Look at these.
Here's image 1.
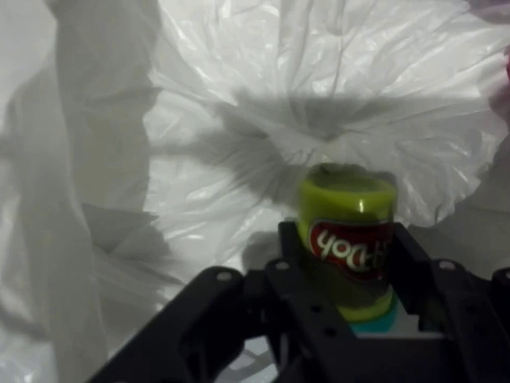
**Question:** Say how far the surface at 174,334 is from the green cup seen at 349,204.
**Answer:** about 0.075 m

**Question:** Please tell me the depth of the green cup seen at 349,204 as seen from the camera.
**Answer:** about 0.138 m

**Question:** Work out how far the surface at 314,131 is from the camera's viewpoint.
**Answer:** about 0.167 m

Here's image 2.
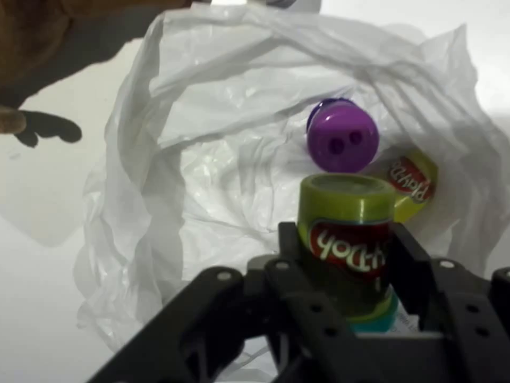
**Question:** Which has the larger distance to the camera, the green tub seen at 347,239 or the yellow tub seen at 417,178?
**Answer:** the yellow tub

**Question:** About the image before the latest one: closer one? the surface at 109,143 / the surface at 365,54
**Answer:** the surface at 365,54

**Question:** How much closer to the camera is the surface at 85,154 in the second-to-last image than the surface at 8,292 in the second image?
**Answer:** 0.211 m

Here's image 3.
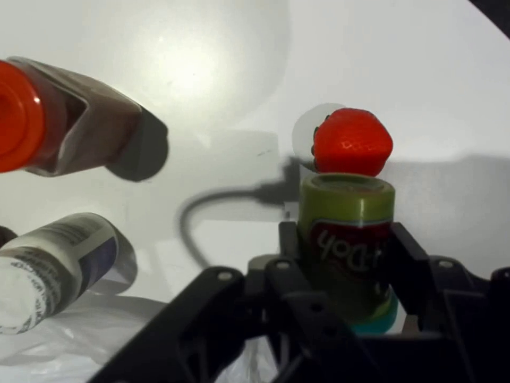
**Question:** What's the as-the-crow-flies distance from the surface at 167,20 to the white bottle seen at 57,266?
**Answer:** about 0.160 m

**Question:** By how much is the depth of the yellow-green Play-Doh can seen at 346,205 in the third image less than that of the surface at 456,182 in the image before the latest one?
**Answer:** 0.113 m

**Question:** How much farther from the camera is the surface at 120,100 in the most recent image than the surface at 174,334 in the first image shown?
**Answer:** 0.139 m

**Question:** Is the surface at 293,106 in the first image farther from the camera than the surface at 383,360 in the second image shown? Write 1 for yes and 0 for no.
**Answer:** 1

